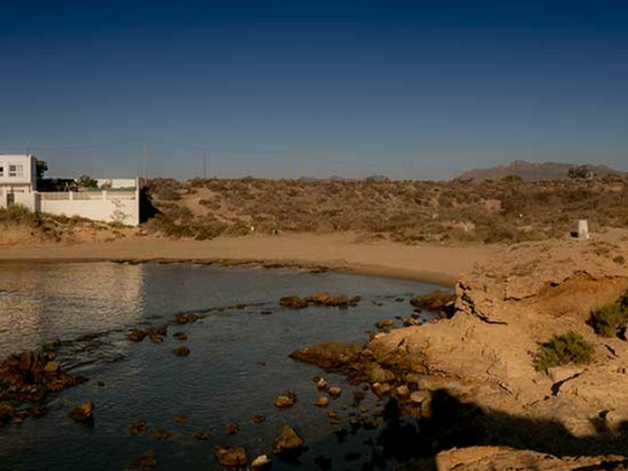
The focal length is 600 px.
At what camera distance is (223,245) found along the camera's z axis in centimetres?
4759

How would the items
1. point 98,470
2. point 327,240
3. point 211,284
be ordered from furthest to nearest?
point 327,240 > point 211,284 > point 98,470

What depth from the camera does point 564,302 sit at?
52.9ft

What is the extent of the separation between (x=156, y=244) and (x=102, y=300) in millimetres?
20477

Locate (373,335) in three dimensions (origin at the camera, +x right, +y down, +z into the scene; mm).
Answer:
(2047, 3440, 20647)

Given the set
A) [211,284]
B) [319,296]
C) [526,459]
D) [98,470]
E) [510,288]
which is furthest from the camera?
[211,284]

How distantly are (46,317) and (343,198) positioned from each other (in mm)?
50754

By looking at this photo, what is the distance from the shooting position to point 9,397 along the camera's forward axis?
1557 centimetres

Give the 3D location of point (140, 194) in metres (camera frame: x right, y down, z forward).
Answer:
(-17.02, -4.04, 59.11)

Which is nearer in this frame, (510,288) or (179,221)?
(510,288)

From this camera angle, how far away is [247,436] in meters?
13.4

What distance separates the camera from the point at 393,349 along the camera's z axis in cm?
1849

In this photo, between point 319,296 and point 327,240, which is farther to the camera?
point 327,240

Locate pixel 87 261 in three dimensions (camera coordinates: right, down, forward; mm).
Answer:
(-15867, 1786, 42102)

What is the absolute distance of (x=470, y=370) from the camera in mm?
15779

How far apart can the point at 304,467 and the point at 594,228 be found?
28394 millimetres

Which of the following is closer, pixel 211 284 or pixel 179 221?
pixel 211 284

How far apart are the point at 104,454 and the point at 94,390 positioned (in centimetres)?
412

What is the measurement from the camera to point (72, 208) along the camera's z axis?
5119cm

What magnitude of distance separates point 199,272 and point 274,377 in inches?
840

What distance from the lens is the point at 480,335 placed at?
16745 mm

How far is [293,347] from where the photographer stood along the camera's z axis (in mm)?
20566

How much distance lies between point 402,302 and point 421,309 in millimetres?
1681
